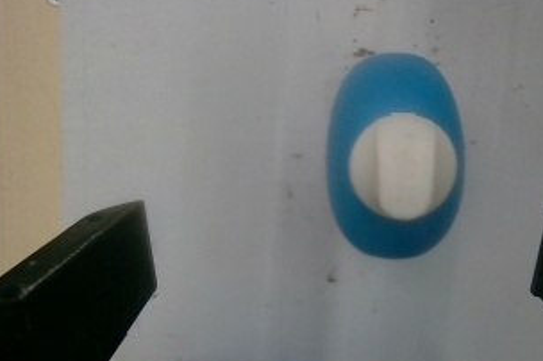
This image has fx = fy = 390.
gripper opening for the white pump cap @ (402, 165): 3.2 centimeters.
